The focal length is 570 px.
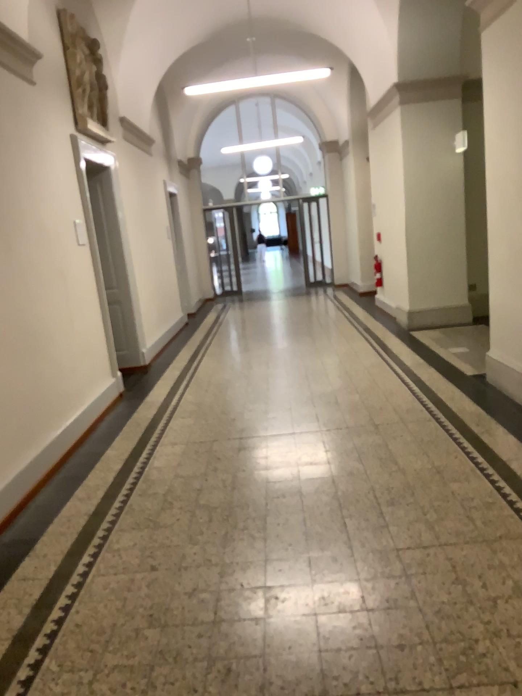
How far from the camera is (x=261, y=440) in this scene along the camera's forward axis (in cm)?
410

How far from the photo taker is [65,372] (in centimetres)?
443

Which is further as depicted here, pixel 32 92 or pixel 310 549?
pixel 32 92

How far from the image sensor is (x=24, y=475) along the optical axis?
3.53 metres

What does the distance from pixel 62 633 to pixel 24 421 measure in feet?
5.73

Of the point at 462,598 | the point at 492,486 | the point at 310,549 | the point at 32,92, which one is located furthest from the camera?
the point at 32,92

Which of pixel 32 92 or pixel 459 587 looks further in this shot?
pixel 32 92

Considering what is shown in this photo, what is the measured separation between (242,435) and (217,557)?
1.59m

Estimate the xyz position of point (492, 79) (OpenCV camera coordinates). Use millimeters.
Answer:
(1674, -1943, 4152)

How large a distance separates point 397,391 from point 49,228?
312 centimetres

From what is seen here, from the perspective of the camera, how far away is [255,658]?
2.03 meters

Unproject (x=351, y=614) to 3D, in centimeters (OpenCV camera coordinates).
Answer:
(34, 104, 220)

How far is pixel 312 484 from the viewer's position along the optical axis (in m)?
3.35

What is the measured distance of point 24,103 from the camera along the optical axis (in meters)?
4.09

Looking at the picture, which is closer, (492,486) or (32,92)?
(492,486)

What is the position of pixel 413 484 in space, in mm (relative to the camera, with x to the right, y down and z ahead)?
(849, 775, 3205)

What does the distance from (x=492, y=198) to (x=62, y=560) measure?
12.6 feet

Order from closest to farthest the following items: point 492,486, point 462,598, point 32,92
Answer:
point 462,598 → point 492,486 → point 32,92

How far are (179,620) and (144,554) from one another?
1.83ft

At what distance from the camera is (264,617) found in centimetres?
224

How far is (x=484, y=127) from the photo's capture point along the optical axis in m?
4.43

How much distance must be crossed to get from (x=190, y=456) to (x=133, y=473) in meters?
0.40

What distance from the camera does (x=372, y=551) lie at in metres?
2.60
